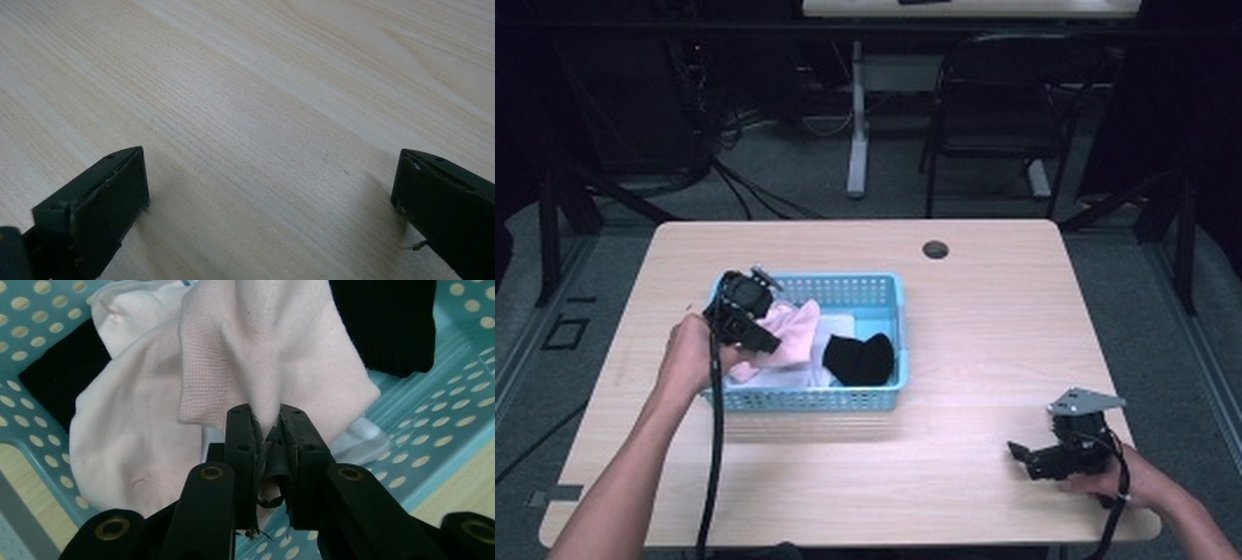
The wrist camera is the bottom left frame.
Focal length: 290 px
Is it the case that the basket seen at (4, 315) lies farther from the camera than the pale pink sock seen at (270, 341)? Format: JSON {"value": true}
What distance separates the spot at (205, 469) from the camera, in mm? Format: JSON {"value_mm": 73}
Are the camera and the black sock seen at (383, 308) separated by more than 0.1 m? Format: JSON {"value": true}
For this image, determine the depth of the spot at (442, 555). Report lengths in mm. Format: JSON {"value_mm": 49}
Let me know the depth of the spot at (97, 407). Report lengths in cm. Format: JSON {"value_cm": 15.7}
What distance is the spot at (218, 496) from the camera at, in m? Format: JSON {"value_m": 0.063}
